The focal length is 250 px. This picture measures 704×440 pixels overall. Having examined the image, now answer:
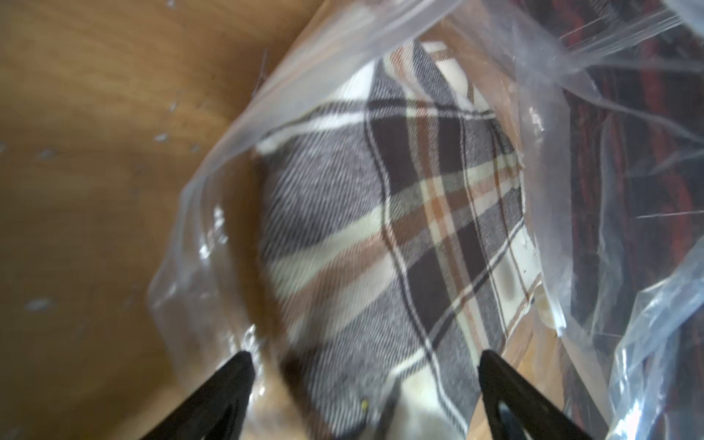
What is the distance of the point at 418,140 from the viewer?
0.172 metres

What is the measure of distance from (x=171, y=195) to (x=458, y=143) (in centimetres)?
21.2

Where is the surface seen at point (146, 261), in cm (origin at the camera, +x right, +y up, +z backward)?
(-7.9, -1.4, -9.2)

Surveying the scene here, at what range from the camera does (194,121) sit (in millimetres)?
107

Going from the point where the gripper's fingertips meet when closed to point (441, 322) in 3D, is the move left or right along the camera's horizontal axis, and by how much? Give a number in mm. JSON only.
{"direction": "right", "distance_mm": 61}

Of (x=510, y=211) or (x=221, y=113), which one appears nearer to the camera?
(x=221, y=113)

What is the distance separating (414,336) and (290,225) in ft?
0.343

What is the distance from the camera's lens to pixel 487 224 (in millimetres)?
259

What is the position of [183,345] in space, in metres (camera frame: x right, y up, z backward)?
(-0.068, -0.046, -0.097)

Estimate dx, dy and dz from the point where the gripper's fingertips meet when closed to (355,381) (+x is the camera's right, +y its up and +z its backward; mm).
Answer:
(-1, -23, -26)

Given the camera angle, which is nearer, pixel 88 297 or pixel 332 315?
pixel 88 297

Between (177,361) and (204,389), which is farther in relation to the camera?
(177,361)

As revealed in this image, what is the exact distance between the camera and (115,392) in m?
0.083

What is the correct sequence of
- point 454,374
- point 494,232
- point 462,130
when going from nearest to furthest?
point 454,374, point 462,130, point 494,232

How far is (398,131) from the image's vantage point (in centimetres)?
15.4

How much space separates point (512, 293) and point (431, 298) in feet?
0.567

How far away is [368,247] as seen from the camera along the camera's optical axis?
13.7 cm

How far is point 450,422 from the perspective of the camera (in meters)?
0.165

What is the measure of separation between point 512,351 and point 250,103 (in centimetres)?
38.8

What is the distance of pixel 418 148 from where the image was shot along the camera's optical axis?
0.564ft

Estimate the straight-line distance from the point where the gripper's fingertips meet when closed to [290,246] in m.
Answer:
0.052

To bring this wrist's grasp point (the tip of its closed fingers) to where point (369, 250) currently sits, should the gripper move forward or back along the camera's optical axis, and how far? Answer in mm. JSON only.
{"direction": "forward", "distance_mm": 42}

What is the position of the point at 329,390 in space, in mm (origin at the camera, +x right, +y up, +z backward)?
(-13, -72, -112)

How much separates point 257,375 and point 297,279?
4.5cm

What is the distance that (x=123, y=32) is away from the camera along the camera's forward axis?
0.305 feet

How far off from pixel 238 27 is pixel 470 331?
249 mm

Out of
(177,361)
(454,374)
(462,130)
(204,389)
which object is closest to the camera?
(204,389)
